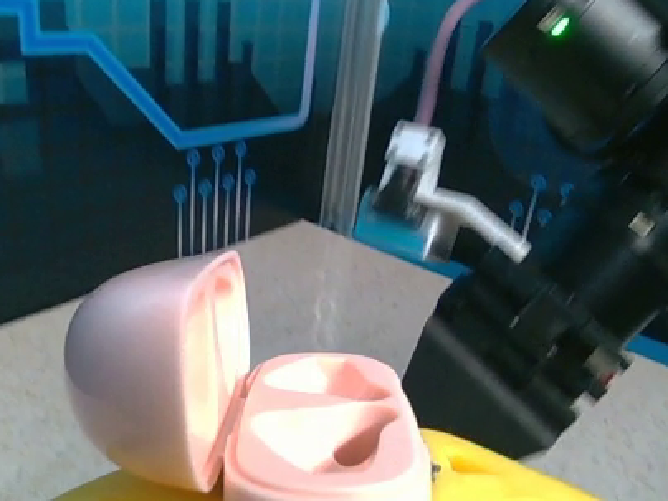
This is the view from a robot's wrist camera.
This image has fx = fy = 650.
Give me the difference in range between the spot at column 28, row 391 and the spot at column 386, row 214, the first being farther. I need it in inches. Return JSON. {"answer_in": 9.2}
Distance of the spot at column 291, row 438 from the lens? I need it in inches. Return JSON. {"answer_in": 2.8}
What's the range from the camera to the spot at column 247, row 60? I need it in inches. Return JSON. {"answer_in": 28.9}
